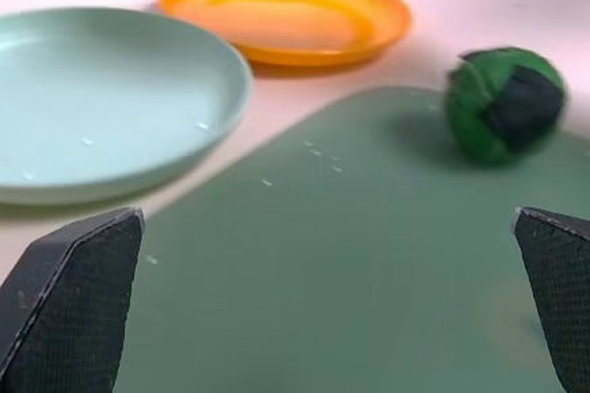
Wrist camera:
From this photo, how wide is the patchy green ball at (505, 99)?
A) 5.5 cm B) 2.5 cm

A

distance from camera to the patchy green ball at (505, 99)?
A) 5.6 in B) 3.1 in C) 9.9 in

C

